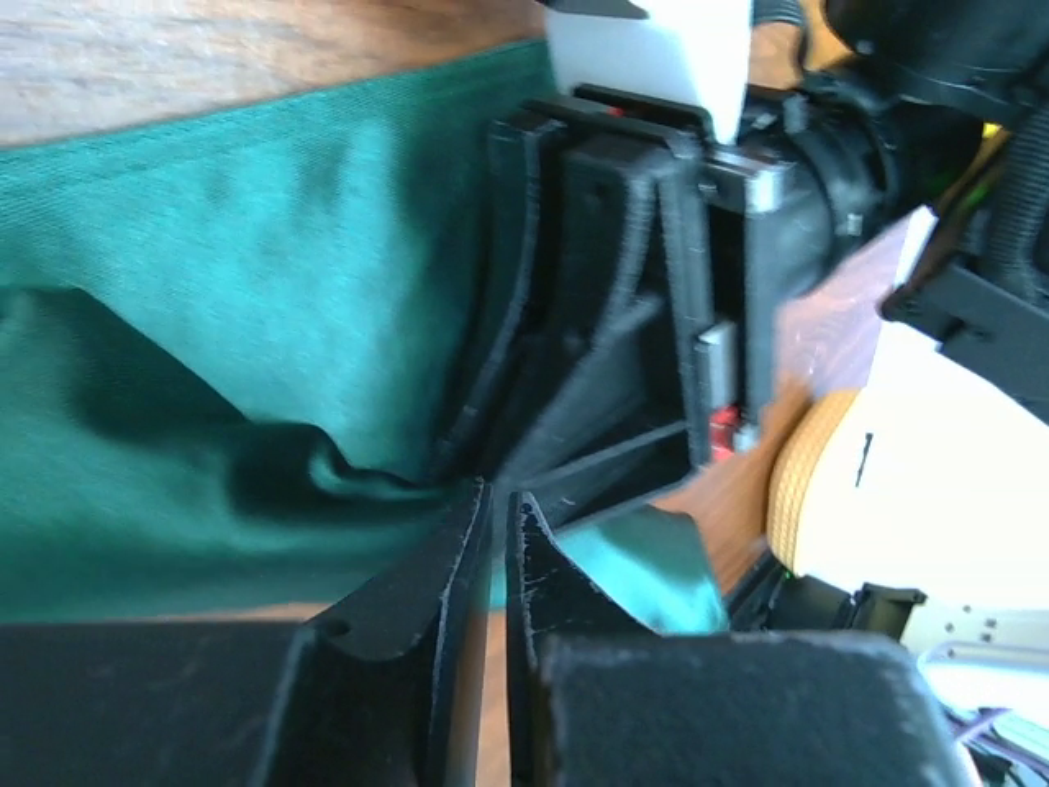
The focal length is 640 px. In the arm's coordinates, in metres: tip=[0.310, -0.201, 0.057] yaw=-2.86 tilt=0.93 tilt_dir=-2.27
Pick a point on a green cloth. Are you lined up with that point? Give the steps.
Green cloth: pixel (238, 291)
Spot straight below the gripper: (375, 442)
Offset right in the image ≈ -0.032 m
Offset up in the image ≈ 0.048 m
Image right, in the arm's axes = (cos(yaw), sin(yaw)) = (cos(-2.86), sin(-2.86)) = (-0.961, -0.278)
Image up, in the arm's axes = (-sin(yaw), cos(yaw)) = (0.278, -0.961)
Move = offset right × image right + offset up × image up = -0.032 × (-0.961, -0.278) + 0.048 × (0.278, -0.961) = (0.044, -0.037) m
Goal = tip + move = (0.310, -0.201) + (0.044, -0.037) = (0.354, -0.238) m
Length of the move = √(0.044² + (-0.037)²) = 0.057 m
Lined up (within 0.02 m)? 0.057 ≥ 0.02, so no
